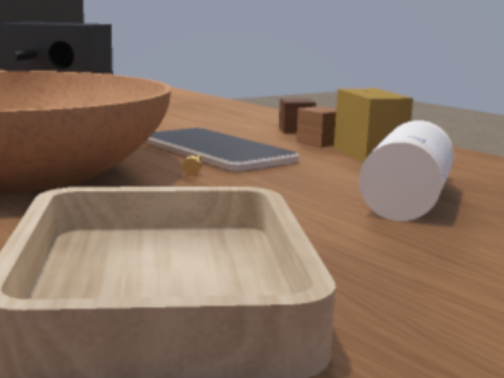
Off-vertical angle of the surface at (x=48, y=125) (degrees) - 13 degrees
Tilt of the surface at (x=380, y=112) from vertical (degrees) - 0 degrees
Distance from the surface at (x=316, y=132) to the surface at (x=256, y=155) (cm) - 10 centimetres
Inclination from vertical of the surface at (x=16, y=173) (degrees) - 49 degrees
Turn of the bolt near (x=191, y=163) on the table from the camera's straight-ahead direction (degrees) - 4 degrees
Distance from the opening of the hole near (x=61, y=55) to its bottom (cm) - 4 centimetres
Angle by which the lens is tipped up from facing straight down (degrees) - 75 degrees
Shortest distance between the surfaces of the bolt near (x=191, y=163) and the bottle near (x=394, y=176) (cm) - 13 centimetres
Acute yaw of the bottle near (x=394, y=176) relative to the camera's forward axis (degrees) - 20 degrees
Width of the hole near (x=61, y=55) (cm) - 3 centimetres
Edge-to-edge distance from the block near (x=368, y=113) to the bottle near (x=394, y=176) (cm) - 4 centimetres
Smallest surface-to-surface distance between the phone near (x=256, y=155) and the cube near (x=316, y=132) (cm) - 6 centimetres
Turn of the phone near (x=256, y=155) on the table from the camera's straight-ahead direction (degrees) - 40 degrees
